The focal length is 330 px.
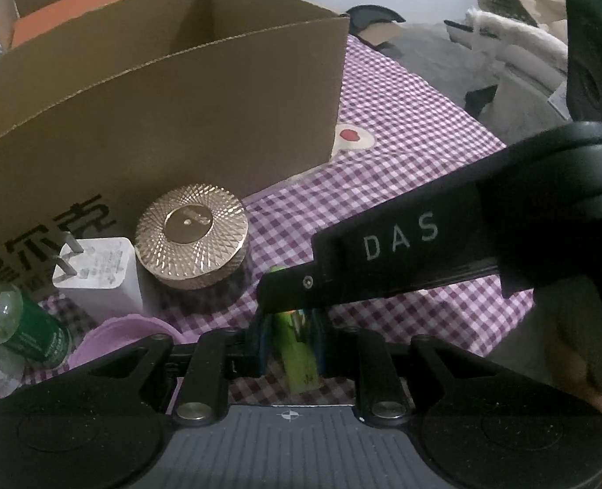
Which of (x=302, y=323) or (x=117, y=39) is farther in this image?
(x=117, y=39)

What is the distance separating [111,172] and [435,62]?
182.3cm

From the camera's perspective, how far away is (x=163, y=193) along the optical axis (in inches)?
6.72

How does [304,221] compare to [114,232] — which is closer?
[114,232]

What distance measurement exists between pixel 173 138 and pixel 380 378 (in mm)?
140

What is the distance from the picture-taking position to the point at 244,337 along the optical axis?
0.348 feet

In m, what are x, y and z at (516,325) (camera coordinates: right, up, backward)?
(0.133, -0.050, -0.167)

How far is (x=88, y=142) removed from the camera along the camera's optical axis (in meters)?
0.120

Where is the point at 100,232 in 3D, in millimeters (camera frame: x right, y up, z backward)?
(-113, 6, -161)

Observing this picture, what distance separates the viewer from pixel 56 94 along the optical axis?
0.779 ft

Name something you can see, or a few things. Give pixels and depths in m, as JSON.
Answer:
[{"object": "green tube", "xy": [297, 357], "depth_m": 0.142}, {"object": "cardboard box", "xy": [185, 111], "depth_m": 0.140}, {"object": "gold-lidded jar", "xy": [191, 240], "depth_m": 0.144}]

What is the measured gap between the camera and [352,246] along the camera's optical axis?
8.4 centimetres

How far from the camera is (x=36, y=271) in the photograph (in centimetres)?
14.7

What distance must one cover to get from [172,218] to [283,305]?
2.85 inches

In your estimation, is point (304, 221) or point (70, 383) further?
point (304, 221)

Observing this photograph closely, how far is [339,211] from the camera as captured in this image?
21.3cm

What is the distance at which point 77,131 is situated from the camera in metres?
0.112

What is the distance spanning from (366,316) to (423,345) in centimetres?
8.4
